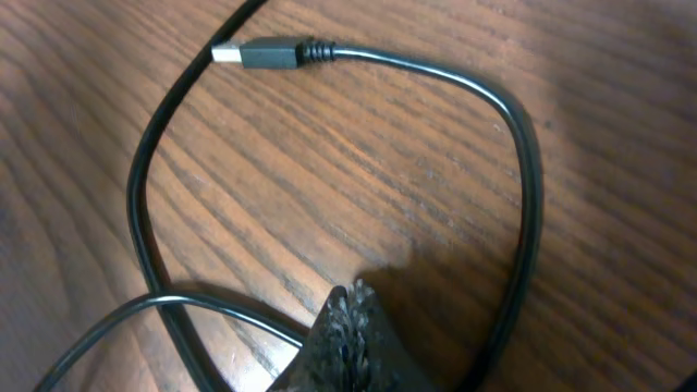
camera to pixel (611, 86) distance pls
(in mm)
95 mm
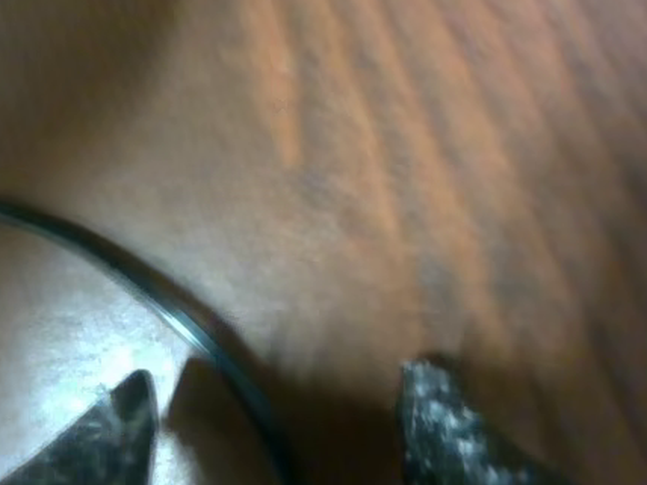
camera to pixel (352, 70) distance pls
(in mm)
113 mm
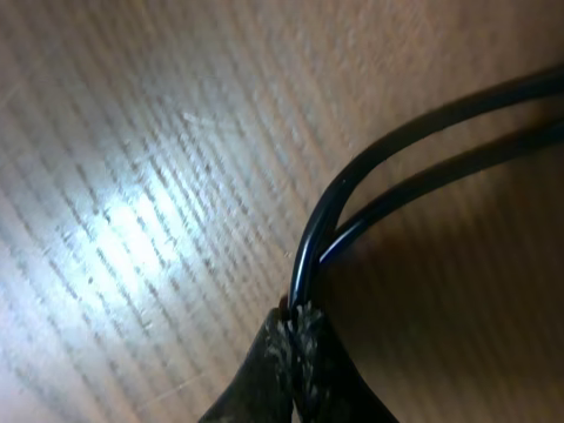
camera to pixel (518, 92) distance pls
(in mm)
77 mm
